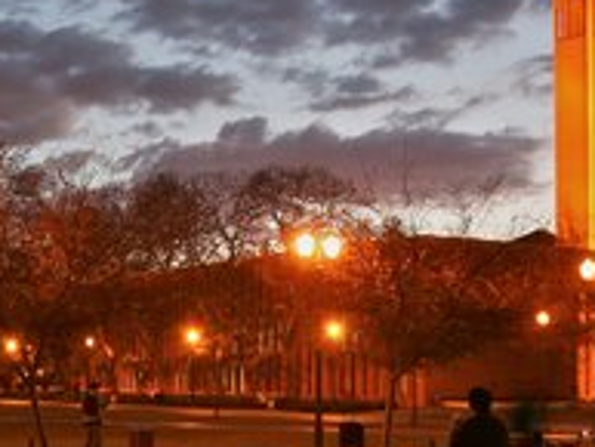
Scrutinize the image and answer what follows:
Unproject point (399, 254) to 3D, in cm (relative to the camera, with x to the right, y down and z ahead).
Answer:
(198, 61, 3561)

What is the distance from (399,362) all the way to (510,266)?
18688mm

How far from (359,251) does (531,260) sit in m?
26.7

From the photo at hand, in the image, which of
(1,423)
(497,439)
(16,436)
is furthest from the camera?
(1,423)

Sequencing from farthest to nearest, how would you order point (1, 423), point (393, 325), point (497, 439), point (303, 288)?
point (303, 288)
point (1, 423)
point (393, 325)
point (497, 439)

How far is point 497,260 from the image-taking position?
5085 centimetres

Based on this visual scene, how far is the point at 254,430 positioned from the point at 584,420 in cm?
1808

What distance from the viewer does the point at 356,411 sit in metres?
73.7

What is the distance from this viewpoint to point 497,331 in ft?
122

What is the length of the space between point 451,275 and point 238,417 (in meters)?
29.6

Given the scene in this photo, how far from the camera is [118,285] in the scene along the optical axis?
3162cm

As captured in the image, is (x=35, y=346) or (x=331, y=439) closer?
(x=35, y=346)

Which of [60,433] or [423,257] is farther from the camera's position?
[60,433]

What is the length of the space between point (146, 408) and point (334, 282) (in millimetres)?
42083

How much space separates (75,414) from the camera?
67.4 metres

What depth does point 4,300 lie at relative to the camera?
29.0 metres

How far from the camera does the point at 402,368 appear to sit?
33.7 metres

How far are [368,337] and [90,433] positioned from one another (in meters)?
5.81

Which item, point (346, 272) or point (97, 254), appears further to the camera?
point (346, 272)

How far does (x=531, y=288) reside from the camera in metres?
49.5

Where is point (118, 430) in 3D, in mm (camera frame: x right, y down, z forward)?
(-5181, 6019, 51604)

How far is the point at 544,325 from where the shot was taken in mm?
63599

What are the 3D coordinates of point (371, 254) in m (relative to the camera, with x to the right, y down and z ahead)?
(1.46, 0.62, 36.11)
